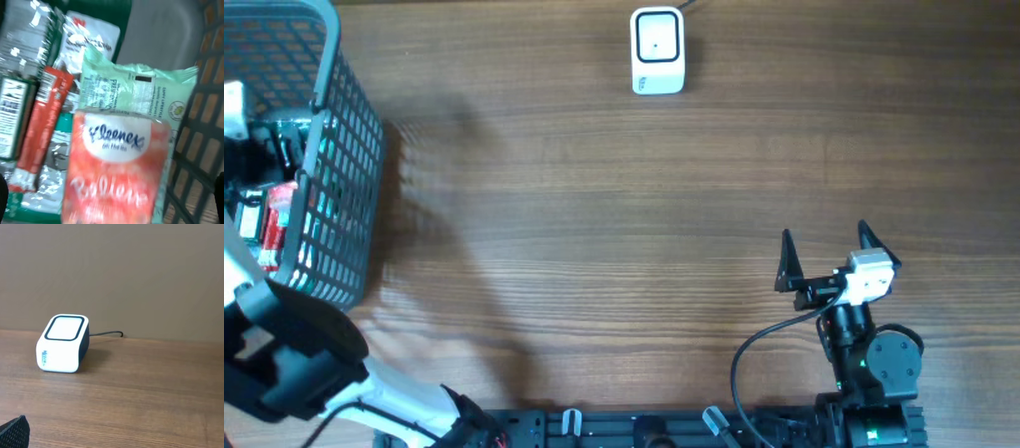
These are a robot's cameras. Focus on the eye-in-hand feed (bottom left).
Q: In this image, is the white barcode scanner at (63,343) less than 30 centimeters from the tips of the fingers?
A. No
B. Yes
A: A.
